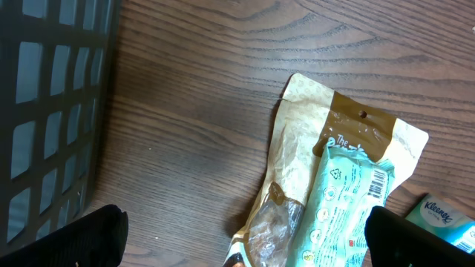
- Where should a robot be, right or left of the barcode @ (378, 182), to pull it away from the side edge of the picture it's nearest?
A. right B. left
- B
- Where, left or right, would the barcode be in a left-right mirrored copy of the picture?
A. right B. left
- B
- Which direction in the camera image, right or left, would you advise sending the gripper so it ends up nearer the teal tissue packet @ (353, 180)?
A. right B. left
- A
